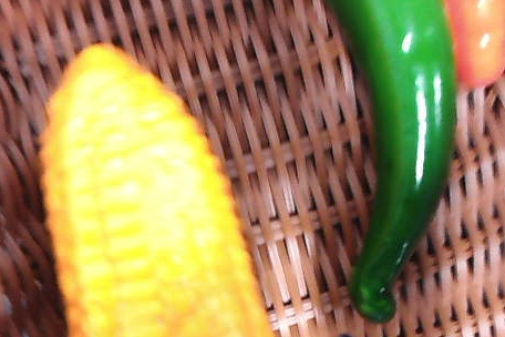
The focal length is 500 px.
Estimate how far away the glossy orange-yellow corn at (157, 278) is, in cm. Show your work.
Physical size ≈ 4.0 cm
Edges: (65, 299), (249, 259)
Size in the image = √((249 − 65)² + (299 − 259)²) = 188 px
Distance from the camera = focal length × physical size / size in the image = 500 × 4.0 / 188 = 10.6 cm
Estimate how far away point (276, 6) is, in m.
0.140
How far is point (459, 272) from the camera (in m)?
0.146
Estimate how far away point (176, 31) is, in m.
0.142
